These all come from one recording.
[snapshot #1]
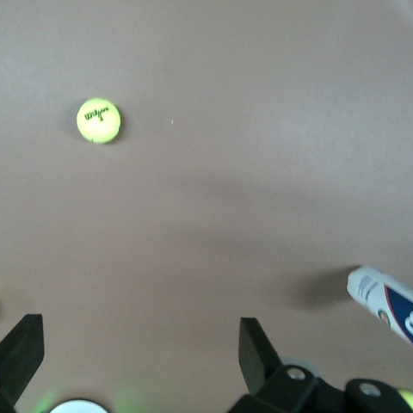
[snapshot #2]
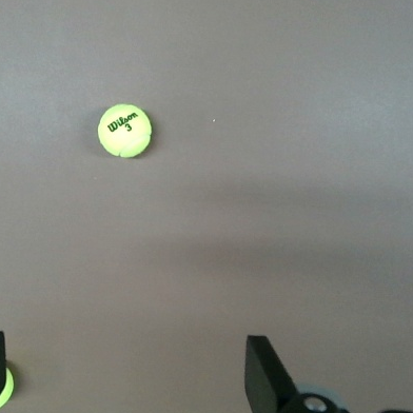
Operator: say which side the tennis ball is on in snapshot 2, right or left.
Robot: left
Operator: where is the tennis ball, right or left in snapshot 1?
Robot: left
